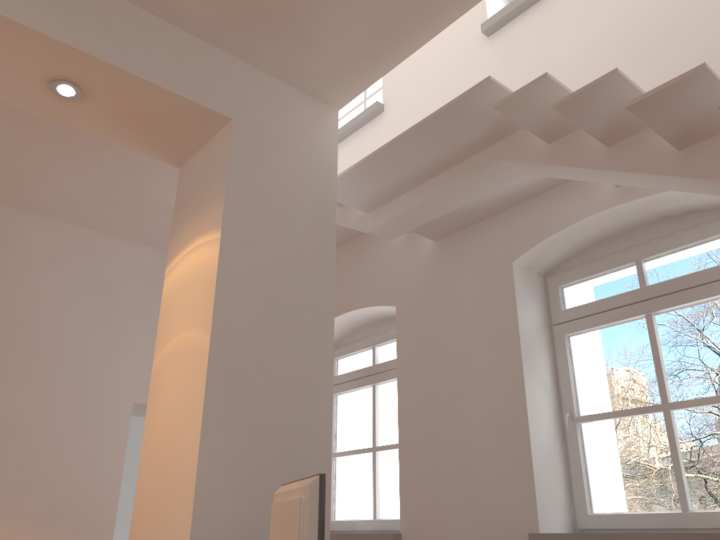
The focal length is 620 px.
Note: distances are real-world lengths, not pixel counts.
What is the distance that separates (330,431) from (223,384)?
62 centimetres

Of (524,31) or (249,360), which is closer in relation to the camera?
(249,360)

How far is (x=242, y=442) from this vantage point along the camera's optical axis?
274cm

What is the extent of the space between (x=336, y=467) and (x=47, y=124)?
3527 millimetres

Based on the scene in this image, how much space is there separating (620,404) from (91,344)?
4492 mm

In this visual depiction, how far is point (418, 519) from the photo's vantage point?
4.10 metres

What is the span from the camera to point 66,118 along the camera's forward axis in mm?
3267

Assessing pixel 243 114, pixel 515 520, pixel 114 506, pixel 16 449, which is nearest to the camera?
pixel 243 114

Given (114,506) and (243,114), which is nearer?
(243,114)

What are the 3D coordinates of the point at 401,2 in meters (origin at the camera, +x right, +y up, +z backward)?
(0.20, 1.31, -3.06)

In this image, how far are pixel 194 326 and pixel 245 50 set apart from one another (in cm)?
152

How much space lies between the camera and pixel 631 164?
281 centimetres

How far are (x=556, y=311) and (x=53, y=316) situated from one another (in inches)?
150

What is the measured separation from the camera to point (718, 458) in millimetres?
4729

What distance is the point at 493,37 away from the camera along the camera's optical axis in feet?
15.6

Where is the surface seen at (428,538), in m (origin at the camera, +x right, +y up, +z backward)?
(0.44, -1.72, -3.99)

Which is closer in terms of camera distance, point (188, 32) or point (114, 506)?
point (188, 32)

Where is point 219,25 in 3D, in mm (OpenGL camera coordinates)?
(-723, 1254, -3200)

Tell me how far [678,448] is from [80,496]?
4092 millimetres

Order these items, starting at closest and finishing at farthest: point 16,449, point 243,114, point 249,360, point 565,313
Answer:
point 249,360 → point 243,114 → point 565,313 → point 16,449

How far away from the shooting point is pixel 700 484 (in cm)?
477

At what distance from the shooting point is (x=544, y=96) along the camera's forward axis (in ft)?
9.37

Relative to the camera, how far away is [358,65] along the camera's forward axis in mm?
3469
